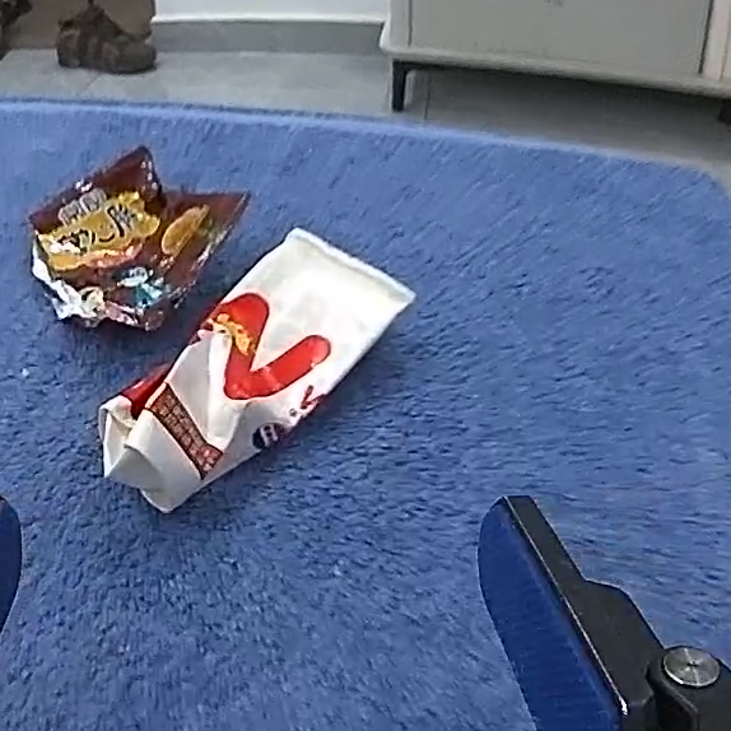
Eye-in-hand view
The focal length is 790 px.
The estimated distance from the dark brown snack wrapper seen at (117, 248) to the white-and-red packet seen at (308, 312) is 11.9 centimetres.
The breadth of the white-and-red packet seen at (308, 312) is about 4.9 centimetres.
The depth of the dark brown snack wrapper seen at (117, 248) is 37.6 centimetres.
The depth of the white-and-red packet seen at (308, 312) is 29.9 centimetres.
